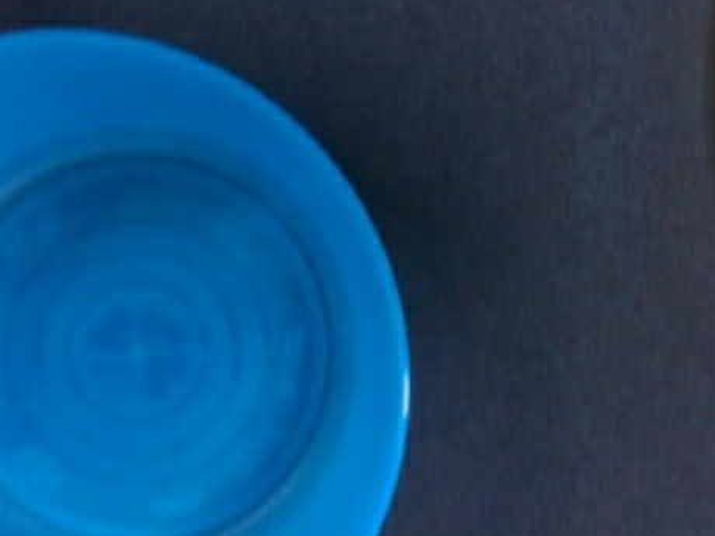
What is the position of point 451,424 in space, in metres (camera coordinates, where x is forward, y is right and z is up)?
(0.209, 0.021, -0.035)

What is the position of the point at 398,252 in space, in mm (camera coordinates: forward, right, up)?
(210, 9, 3)

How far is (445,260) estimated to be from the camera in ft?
0.685

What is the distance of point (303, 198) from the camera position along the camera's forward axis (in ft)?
0.621

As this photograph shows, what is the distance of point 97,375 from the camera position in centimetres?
21.1

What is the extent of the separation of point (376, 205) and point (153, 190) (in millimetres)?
49

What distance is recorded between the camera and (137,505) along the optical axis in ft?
0.688

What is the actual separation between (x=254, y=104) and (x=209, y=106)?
0.017m

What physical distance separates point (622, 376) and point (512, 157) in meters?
0.054

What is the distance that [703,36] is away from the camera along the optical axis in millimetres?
204

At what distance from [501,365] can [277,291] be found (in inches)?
2.05

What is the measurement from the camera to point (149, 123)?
0.641ft

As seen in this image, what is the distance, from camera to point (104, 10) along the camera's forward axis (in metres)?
0.212

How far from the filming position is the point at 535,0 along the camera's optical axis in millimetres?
206

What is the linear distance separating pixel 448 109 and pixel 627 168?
0.042 meters

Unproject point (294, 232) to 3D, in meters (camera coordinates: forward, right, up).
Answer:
(0.206, -0.014, 0.008)

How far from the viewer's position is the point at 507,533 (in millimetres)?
209

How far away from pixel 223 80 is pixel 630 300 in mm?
102
